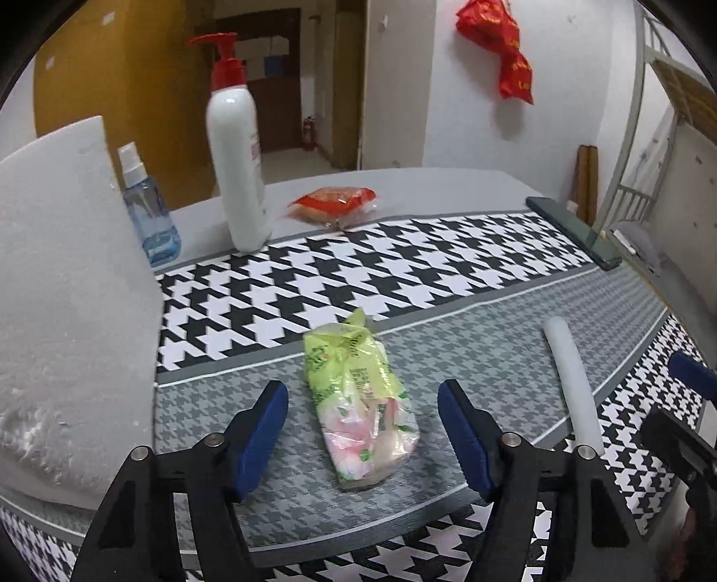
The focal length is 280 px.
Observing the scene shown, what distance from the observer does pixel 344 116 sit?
2255 mm

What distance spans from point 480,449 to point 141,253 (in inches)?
9.05

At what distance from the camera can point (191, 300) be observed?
0.640 ft

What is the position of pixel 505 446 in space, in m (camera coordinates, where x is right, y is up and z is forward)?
(0.044, -0.046, 0.065)

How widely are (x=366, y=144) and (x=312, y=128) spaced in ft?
5.731

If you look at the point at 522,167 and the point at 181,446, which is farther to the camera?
the point at 522,167

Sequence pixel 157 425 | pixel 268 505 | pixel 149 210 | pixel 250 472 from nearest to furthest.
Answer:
1. pixel 250 472
2. pixel 268 505
3. pixel 157 425
4. pixel 149 210

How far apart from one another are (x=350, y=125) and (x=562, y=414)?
2.756 meters

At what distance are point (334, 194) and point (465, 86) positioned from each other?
1212 millimetres

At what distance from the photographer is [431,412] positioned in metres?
0.135

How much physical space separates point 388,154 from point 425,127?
1.453 feet

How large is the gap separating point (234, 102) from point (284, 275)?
14.6 centimetres

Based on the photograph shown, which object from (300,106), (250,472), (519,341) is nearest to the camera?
(250,472)

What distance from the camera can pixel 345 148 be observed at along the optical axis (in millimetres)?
2481

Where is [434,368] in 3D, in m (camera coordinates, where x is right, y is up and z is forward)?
(0.045, -0.045, 0.156)

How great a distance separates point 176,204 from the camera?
4.282ft

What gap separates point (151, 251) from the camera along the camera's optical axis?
0.223 m

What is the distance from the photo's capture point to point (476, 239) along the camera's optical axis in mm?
264

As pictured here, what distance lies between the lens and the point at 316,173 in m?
2.514

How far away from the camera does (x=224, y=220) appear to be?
0.290 meters

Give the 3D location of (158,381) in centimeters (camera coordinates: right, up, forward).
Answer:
(-13.2, -5.6, 14.1)

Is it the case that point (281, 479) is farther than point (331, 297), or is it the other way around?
point (331, 297)

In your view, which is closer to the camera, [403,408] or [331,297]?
[403,408]
